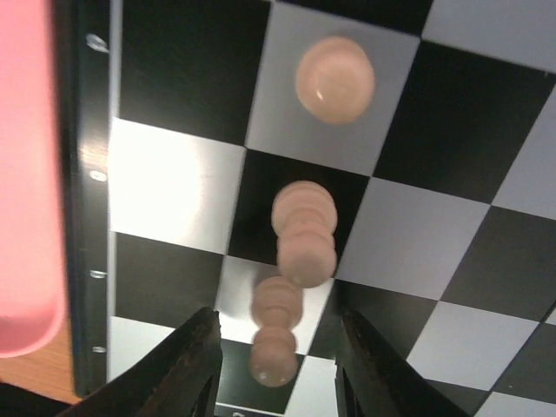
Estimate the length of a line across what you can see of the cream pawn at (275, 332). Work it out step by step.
Actual size ≈ 2.9 cm
Edges: (274, 387), (277, 276)
Size in pixels = √((277 - 274)² + (387 - 276)²) = 111 px
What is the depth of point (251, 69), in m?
0.075
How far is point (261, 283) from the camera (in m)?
0.098
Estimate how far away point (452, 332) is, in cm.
10.3
